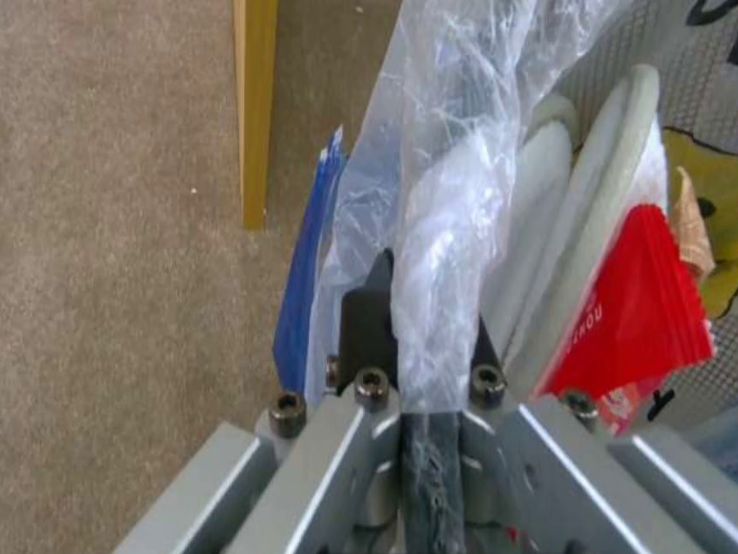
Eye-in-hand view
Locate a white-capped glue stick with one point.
I can't answer that: there isn't a white-capped glue stick in the photo.
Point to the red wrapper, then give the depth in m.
[630, 317], 0.140 metres
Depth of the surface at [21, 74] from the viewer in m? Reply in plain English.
The distance between the lens and the surface at [21, 74] is 0.527 metres.
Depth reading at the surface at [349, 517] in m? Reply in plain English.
Measured from the camera, the surface at [349, 517] is 0.087 metres away.
